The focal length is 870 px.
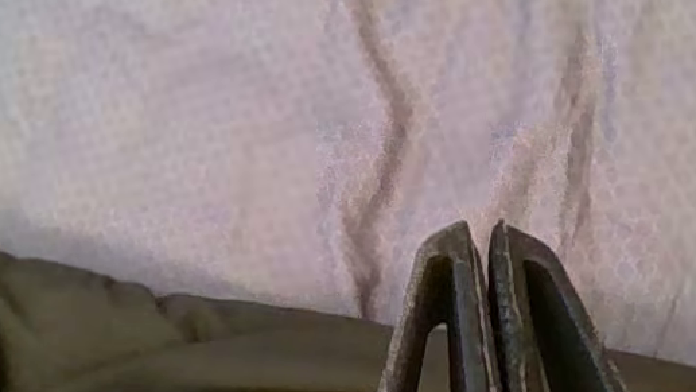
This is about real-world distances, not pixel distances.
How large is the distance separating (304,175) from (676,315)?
0.165 metres

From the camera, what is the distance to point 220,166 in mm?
398

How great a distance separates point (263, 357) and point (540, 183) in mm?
128

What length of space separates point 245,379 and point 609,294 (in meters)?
0.143

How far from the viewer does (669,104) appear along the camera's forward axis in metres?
0.325

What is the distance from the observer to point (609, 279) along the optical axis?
0.320 meters

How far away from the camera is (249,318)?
0.361 metres

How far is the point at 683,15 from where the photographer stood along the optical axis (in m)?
0.331

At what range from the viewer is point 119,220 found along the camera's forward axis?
41.3 centimetres

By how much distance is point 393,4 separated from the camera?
386 millimetres

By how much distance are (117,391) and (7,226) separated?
12.7 cm

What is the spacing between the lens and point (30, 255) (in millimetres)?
429

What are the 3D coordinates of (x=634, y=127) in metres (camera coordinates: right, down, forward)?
(0.110, -0.026, 0.329)

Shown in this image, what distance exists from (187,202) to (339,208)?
0.076m

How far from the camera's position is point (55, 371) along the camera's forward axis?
385 mm

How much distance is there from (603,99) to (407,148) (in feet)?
0.271

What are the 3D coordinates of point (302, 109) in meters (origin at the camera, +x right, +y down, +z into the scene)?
(-0.020, -0.037, 0.389)

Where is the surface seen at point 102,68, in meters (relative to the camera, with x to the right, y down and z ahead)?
(-0.118, -0.061, 0.437)
